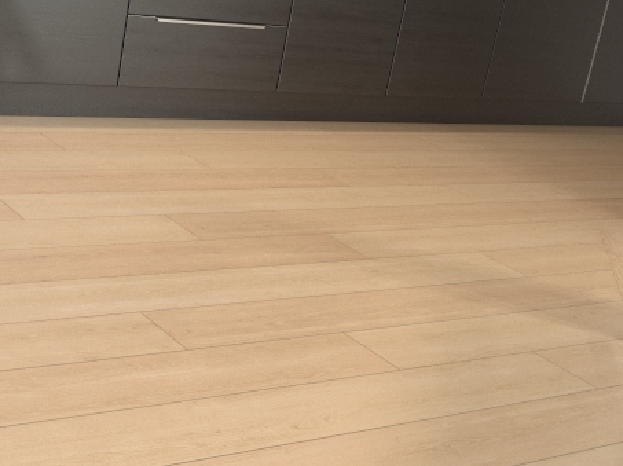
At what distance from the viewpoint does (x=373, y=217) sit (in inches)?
131

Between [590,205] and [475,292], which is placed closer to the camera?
[475,292]

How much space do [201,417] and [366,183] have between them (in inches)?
69.5

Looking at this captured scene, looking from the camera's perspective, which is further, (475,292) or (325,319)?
(475,292)

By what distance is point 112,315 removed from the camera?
2.34 meters

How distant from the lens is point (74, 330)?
2.24 m

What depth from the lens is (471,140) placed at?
15.0 ft

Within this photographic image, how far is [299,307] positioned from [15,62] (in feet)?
4.75

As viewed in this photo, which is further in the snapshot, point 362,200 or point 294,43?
point 294,43

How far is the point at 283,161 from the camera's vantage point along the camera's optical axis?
374cm

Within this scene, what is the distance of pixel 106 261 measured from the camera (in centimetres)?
261

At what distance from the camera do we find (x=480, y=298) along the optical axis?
285cm

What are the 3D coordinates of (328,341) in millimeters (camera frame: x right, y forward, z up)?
(32, 2424, -216)

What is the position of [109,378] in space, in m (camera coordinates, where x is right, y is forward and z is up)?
(-0.35, 2.07, -0.25)

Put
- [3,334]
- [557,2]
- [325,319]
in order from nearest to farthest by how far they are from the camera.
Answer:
[3,334] < [325,319] < [557,2]

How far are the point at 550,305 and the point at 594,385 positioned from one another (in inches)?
17.6

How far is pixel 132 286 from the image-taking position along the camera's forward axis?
8.22 feet

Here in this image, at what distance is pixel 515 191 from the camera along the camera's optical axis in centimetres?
393

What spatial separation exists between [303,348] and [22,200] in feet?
3.02

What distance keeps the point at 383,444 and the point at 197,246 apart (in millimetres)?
933

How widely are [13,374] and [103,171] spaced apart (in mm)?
1323

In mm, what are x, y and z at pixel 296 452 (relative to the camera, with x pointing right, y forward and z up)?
(-25, 1949, -352)

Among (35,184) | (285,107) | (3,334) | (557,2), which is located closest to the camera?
(3,334)
